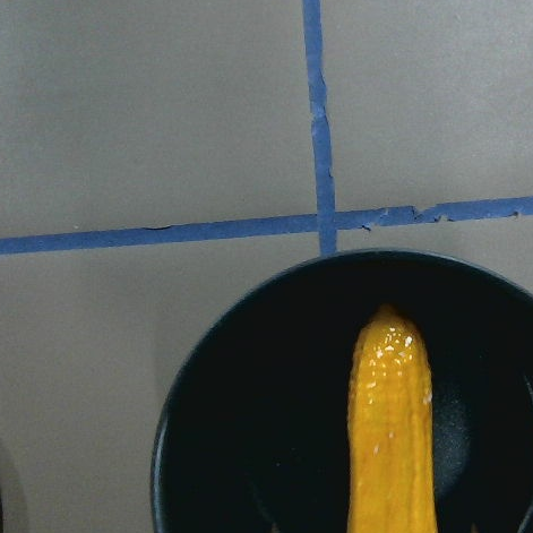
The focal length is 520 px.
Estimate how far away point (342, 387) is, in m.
0.274
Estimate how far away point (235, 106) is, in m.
0.300
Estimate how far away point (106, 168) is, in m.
0.307
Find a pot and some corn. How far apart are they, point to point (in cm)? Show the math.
Pot: pixel (247, 449), depth ≈ 27.0 cm
Corn: pixel (390, 437), depth ≈ 22.0 cm
Gap in the image plane ≈ 7.2 cm
Depth gap = 27.0 − 22.0 = 5.0 cm
Distance = √(gap in the image plane² + depth gap²) = √(7.2² + 5.0²) = 8.8 cm
